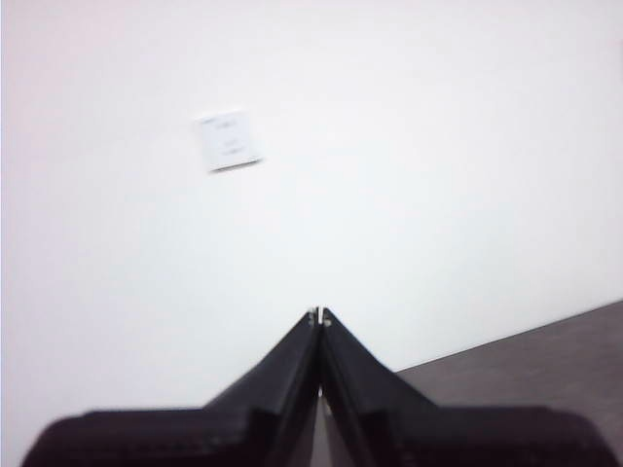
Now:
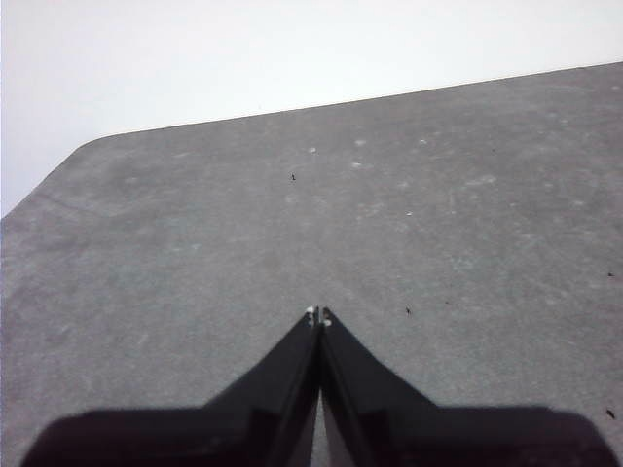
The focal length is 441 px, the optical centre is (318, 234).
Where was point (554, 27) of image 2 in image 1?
[465, 317]
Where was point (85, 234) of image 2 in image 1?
out of view
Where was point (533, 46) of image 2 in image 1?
[453, 332]
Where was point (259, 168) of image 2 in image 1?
out of view
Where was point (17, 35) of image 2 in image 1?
[7, 402]
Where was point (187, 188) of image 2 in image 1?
out of view
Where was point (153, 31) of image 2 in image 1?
[135, 379]
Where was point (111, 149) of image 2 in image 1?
out of view
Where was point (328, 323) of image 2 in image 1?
on the gripper
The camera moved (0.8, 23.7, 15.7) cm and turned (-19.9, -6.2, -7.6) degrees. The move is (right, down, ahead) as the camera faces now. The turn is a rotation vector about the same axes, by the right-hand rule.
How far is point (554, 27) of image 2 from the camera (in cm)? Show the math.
Same point in image 1: (465, 317)
Lens distortion: small
Corrected for the turn = (465, 317) rotated by (19.9, 6.2, 7.6) degrees = (516, 185)
Parallax in y = 185 - 27 = 158 px
Pixels from centre = 185 - 234 = -49 px
Depth = (focal length × move down - pixels from centre × move ahead) / parallax = (441 × 23.7 - (-49) × 15.7) / 158 = (10451.7 - (-769.3)) / 158 = 11221 / 158 = 71.0 cm
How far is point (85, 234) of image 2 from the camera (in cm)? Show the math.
Same point in image 1: out of view, so can't triangulate
Estimated depth ≈ 46.2 cm
